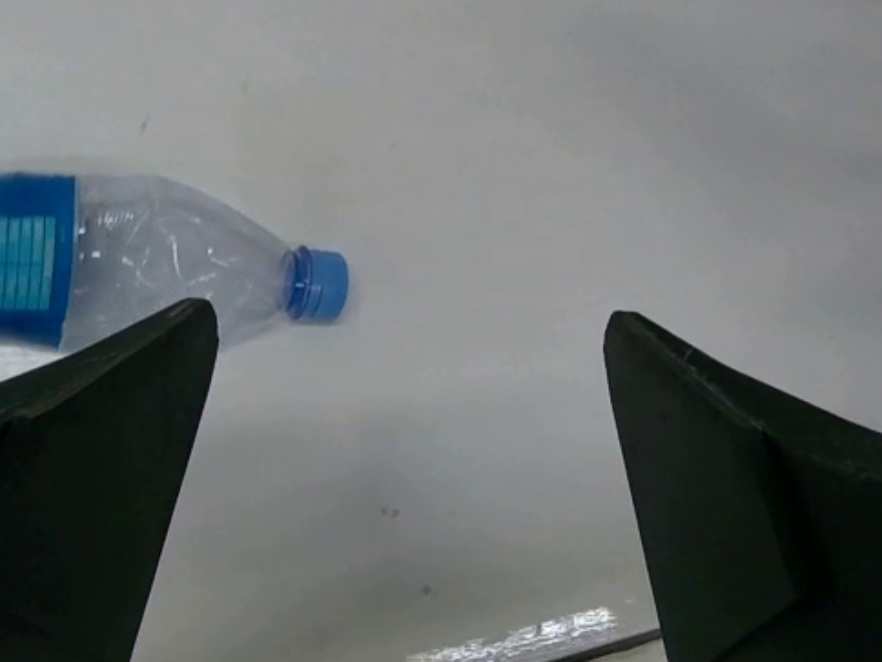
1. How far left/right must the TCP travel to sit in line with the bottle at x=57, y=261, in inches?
Left 5.0 inches.
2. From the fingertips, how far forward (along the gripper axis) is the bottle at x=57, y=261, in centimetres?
7.0 centimetres.
